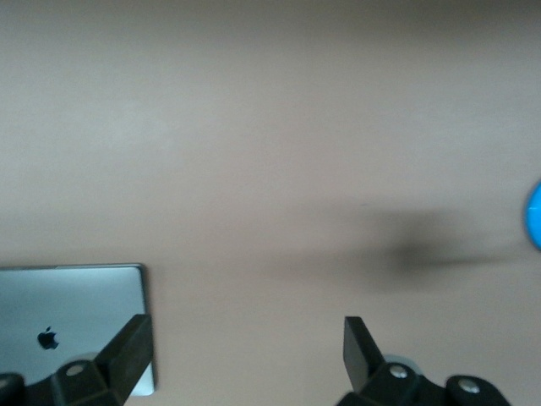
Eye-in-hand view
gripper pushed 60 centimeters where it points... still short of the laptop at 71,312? no
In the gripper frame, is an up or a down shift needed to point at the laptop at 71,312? down
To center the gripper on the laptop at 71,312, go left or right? left
